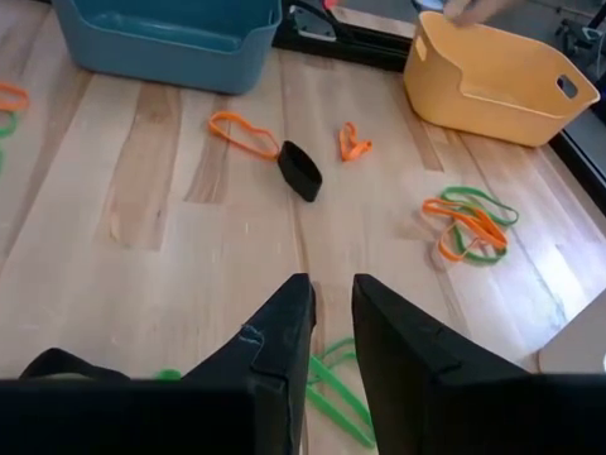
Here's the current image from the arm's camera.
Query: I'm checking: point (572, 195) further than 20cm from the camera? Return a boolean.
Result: true
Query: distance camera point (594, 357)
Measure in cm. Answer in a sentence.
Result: The picture puts point (594, 357) at a depth of 24.5cm.
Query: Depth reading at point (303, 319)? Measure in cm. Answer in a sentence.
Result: Seen from the camera, point (303, 319) lies at a depth of 7.9cm.
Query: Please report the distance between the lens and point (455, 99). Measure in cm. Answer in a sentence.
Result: The picture puts point (455, 99) at a depth of 44.1cm.
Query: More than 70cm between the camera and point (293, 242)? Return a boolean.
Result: false
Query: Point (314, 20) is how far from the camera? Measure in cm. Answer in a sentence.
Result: Point (314, 20) appears at a camera distance of 52.8cm.
